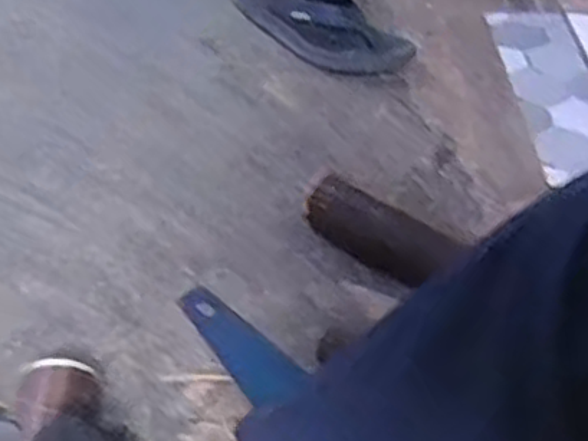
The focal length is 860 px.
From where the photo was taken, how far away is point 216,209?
94.2 centimetres

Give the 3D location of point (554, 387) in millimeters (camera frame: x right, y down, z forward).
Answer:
(130, 84, 427)

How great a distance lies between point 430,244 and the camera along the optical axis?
868 mm

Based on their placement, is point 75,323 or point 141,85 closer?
point 75,323

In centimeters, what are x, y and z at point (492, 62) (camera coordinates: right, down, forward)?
(26.8, -21.3, 114.7)

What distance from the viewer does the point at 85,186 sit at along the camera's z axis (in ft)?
3.046

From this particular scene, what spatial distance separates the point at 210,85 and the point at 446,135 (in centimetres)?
30.5

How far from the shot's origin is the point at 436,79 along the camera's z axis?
113.0cm

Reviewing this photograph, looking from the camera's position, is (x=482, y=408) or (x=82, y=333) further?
(x=82, y=333)

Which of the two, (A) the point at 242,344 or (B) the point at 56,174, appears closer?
(A) the point at 242,344

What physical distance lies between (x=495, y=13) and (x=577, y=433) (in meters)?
0.948

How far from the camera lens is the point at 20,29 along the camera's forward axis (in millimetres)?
1098

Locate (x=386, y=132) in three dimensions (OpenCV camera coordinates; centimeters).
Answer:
(11.4, -10.9, 105.7)

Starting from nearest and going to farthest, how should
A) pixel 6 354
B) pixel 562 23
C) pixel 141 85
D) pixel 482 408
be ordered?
pixel 482 408, pixel 6 354, pixel 141 85, pixel 562 23

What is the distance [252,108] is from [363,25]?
0.203 meters

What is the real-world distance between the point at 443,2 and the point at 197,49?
14.83 inches

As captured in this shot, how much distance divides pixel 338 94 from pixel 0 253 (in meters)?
0.459

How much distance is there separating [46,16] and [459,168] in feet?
1.878

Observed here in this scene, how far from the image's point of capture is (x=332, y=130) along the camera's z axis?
1047mm

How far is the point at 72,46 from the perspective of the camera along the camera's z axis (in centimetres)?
109.4

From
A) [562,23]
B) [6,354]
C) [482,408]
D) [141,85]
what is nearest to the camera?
[482,408]

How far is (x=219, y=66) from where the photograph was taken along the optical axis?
111.9 cm

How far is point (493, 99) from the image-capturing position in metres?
1.098
